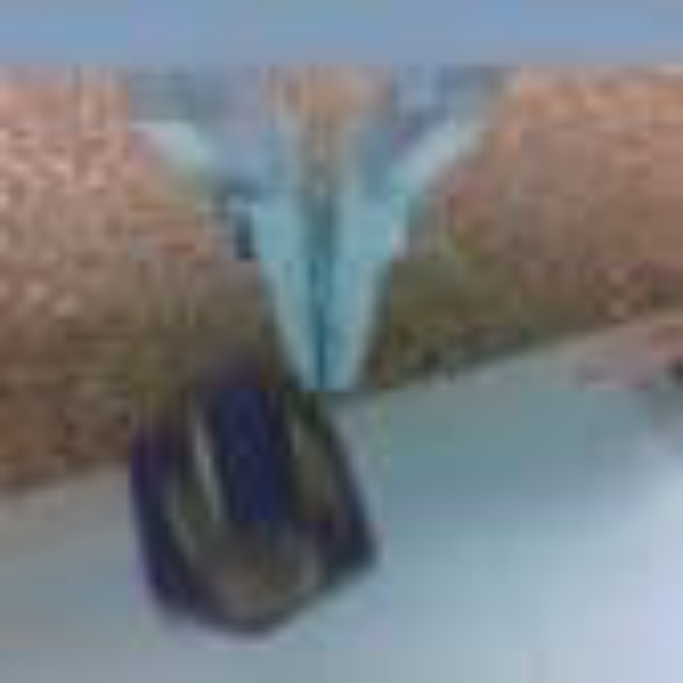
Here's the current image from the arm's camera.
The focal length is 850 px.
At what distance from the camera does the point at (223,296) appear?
About 19.9 cm from the camera.
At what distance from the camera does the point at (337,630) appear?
About 27.3 cm from the camera.
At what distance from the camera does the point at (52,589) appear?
About 27.3 cm from the camera.
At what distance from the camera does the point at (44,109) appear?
About 22.0 cm from the camera.
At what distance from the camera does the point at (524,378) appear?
About 21.1 cm from the camera.
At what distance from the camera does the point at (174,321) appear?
About 19.6 cm from the camera.
